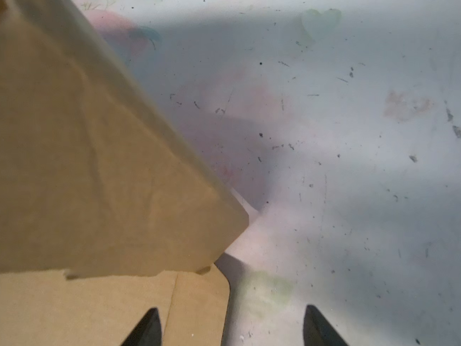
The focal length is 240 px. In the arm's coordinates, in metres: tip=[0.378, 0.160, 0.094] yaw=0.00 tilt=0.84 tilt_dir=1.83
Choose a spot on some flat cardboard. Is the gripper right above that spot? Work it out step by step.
Flat cardboard: at (47, 180)
Where the gripper would land: (257, 297)
Error right in the image ≈ -0.024 m
Error up in the image ≈ 0.033 m
Image right, in the arm's axes = (cos(yaw), sin(yaw)) = (cos(0.00), sin(0.00)) = (1.000, 0.000)
Image up, in the arm's axes = (-sin(yaw), cos(yaw)) = (0.000, 1.000)
Move = error right × image right + error up × image up = -0.024 × (1.000, 0.000) + 0.033 × (0.000, 1.000) = (-0.024, 0.033) m
Goal = tip + move = (0.378, 0.160) + (-0.024, 0.033) = (0.354, 0.193) m
Distance to move = √((-0.024)² + 0.033²) = 0.041 m
Lined up (within 0.02 m)? 0.041 ≥ 0.02, so no
